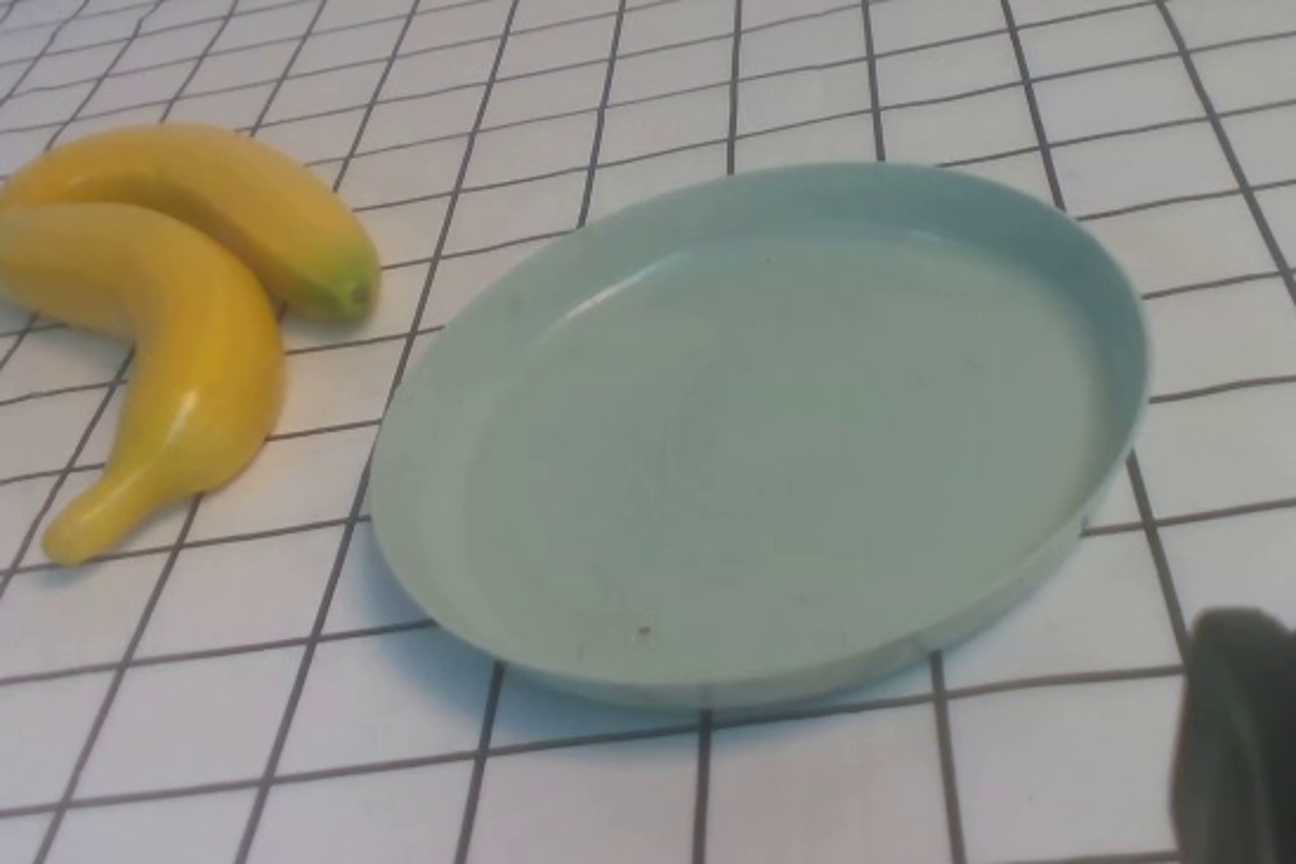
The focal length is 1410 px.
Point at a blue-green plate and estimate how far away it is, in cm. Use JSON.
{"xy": [756, 426], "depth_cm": 34.5}
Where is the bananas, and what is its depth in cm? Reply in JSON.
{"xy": [192, 308], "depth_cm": 38.5}
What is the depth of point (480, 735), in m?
0.294
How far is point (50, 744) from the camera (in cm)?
31.8
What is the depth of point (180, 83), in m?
0.589
